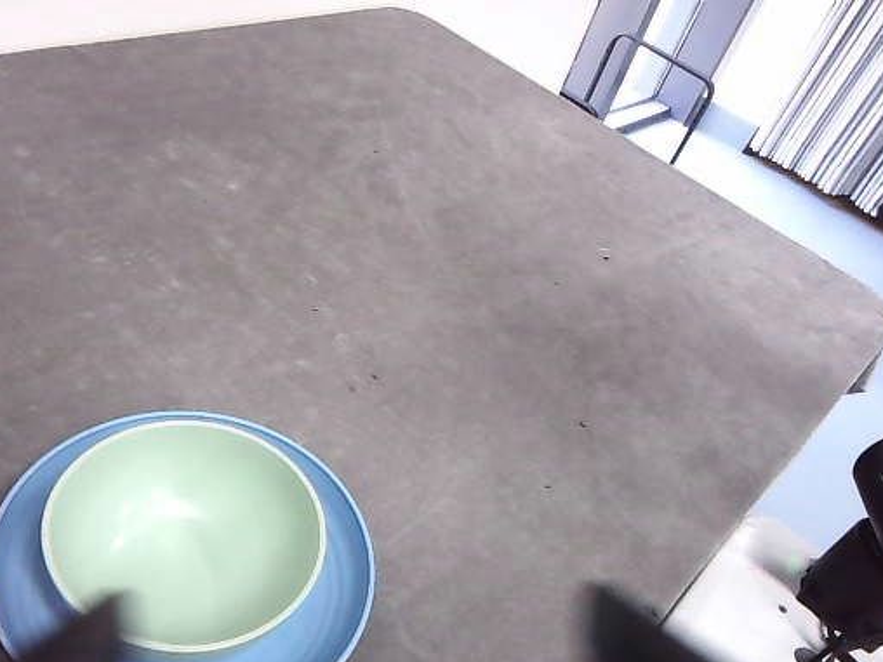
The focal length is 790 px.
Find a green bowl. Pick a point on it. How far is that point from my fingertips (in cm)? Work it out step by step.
Where the fingertips would meet: at (365, 607), depth ≈ 12.3 cm
Green bowl: at (190, 516), depth ≈ 45.3 cm
Ahead = object depth − fingertip depth = 45.3 − 12.3 = 33.0 cm
Right of the fingertips ≈ -9.8 cm
Down from the fingertips ≈ 2.7 cm
Distance = √(ahead² + right² + down²) = √(33.0² + (-9.8)² + 2.7²) = 34.5 cm
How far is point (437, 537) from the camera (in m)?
0.496
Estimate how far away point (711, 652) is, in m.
0.480
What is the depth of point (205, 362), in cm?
55.3
